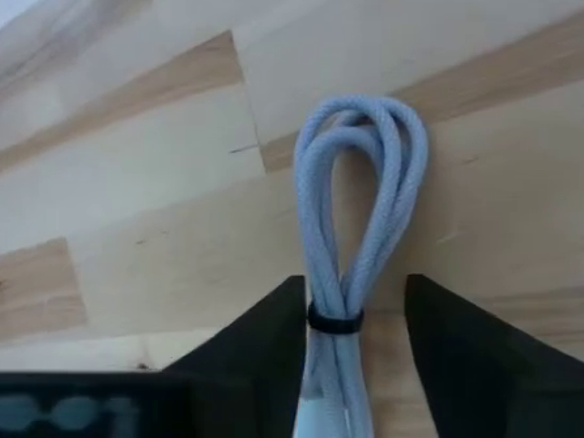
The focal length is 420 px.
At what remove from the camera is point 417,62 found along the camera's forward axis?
0.099 m

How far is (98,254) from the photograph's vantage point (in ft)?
0.550

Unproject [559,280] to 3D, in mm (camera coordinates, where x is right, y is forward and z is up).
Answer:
(60, 91, -14)

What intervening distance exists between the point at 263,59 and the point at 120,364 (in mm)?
129

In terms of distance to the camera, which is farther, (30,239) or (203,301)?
(30,239)

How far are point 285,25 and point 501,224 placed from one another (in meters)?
0.076

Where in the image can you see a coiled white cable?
(350,178)

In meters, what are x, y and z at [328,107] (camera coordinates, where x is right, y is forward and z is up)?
(0.009, 0.101, 0.026)

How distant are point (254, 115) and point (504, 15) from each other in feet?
0.225

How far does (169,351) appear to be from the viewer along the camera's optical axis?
156 mm

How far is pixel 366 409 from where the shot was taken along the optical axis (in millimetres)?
107

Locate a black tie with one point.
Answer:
(335, 323)

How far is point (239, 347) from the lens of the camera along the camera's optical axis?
2.69 inches

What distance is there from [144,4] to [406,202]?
106 millimetres

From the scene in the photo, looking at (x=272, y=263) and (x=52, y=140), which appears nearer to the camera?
(x=272, y=263)

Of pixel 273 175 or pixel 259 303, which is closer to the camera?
pixel 259 303

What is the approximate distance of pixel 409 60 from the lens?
100mm

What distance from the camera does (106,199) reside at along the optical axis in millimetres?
161

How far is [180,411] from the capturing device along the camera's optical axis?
3.6cm
